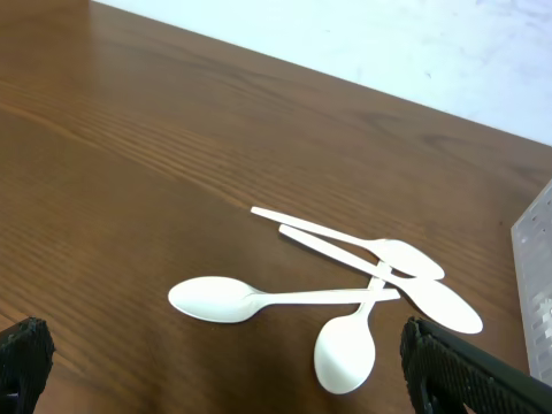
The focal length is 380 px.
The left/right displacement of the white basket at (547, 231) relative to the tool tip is twenty-six centimetres right.
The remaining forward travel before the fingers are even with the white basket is nineteen centimetres.
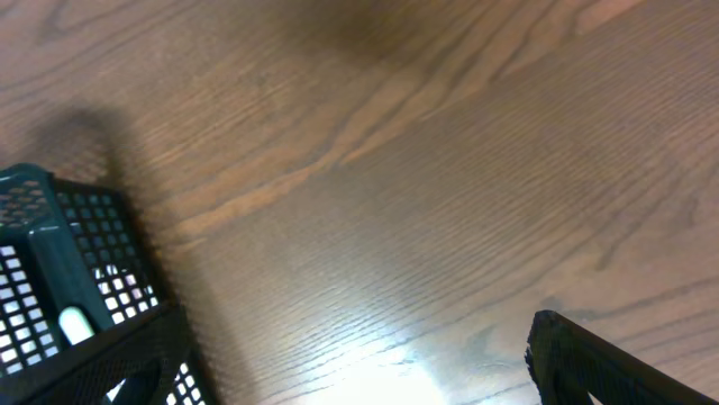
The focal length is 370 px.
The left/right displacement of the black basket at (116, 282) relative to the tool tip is eighteen centimetres left.
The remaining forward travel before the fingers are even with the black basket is fifteen centimetres.
